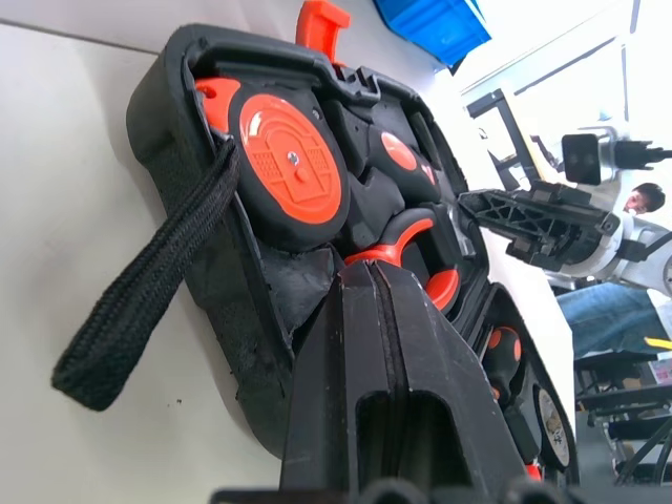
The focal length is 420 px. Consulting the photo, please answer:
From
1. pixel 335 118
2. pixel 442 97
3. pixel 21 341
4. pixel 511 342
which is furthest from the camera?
pixel 442 97

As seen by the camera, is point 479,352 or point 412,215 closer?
point 412,215

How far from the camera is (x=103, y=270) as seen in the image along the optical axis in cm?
10.7

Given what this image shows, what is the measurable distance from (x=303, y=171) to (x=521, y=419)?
0.601 ft

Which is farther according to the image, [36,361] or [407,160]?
[407,160]

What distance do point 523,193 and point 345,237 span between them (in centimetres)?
19.7

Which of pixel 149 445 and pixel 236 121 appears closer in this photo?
pixel 149 445

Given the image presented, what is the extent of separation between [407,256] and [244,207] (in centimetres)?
10.8

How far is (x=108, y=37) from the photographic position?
5.38 inches

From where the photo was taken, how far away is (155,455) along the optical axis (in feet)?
0.328

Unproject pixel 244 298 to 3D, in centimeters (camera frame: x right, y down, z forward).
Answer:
(-2.5, 1.1, 10.9)

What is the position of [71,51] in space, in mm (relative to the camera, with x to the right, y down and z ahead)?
(-81, -62, 123)

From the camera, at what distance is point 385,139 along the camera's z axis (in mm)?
204

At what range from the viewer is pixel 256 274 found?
0.352ft

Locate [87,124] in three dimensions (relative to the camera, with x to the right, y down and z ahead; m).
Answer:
(-0.073, -0.039, 0.119)

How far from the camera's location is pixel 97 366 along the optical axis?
0.185 ft

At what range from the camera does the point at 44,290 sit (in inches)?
3.73

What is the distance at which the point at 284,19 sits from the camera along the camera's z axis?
0.248m

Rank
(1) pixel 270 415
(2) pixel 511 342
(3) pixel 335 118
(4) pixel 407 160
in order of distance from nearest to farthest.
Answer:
(1) pixel 270 415
(3) pixel 335 118
(4) pixel 407 160
(2) pixel 511 342

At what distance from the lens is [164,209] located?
5.10 inches

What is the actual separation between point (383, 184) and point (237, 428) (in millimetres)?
124

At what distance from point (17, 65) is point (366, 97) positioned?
139 millimetres

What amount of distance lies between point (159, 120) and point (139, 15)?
0.071 meters
